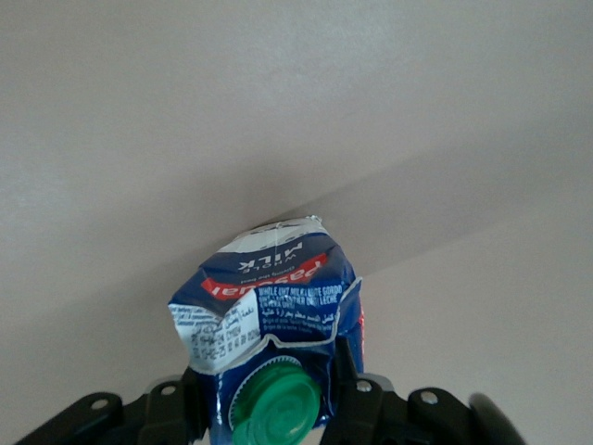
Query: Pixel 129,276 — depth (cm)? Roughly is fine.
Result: It's roughly 33 centimeters from the lens.
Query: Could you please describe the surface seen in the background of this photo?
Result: It is a plain, pale greyish surface with soft shadows on it.
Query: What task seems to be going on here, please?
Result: Gripping a milk carton
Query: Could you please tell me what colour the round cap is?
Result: Green
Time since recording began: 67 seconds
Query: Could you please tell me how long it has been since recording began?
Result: 67 seconds
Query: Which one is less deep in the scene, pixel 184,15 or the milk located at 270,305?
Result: Looks like the milk located at 270,305.
